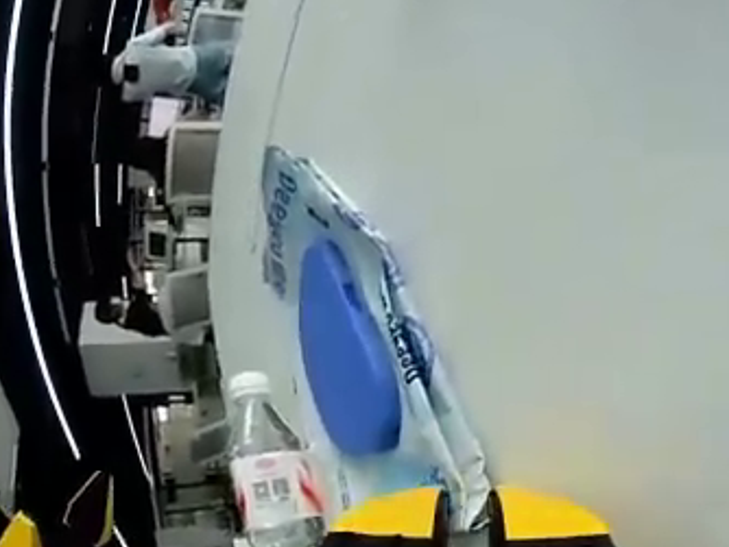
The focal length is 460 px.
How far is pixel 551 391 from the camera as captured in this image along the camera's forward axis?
0.318 ft

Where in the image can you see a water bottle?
(271, 476)

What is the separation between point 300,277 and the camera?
257mm

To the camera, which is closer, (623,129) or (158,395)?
(623,129)

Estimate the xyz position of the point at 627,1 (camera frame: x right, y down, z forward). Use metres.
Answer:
(0.051, -0.058, 0.072)

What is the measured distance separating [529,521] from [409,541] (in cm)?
2.6

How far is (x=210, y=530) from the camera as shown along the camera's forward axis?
4.682 m

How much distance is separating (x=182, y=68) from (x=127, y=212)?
1.649m

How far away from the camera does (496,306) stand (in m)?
0.115

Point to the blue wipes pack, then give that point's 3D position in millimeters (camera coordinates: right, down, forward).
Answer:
(354, 341), at (-4, 26, 179)

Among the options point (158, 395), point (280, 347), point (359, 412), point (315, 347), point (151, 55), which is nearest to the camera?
point (359, 412)

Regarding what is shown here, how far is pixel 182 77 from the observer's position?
2354 mm

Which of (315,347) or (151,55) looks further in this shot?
(151,55)

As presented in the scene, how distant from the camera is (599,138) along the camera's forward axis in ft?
0.272

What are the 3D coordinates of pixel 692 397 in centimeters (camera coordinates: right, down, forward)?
(5.6, 2.2, 6.3)

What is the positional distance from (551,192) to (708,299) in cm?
4.5

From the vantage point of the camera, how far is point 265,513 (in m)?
0.266

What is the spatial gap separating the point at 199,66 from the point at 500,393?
108.46 inches

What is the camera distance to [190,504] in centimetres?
476.1
